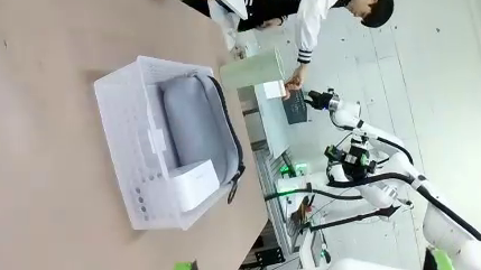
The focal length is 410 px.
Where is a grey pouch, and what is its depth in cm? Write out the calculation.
Location: (193, 99)
Endpoints: (184, 76), (219, 183)
Span in pixels = √((219 - 184)² + (183 - 76)²) = 113 px
Actual span ≈ 18.4 cm
Depth = focal length · actual span / span in pixels = 410 · 18.4 / 113 = 66.8 cm
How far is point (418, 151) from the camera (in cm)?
328.8
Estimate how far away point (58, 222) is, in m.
0.351
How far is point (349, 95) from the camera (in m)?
3.368
